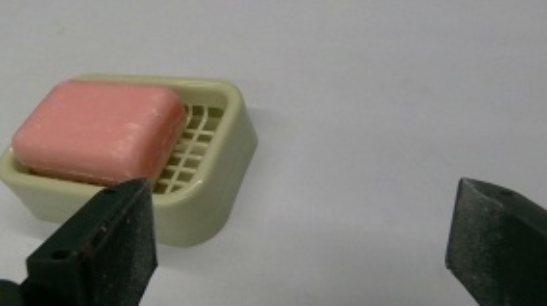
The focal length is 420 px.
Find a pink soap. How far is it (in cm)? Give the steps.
Location: (99, 133)
Opposite edges: (23, 124), (178, 140)
Apparent size = √((178 - 23)² + (140 - 124)²) = 156 px
Physical size ≈ 7.8 cm
Distance from the camera = focal length × physical size / apparent size = 420 × 7.8 / 156 = 21.0 cm
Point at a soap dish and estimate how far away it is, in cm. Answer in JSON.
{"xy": [195, 189], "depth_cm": 18.3}
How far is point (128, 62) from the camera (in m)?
0.311
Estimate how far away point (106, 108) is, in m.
0.206
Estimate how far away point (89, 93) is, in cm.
21.6
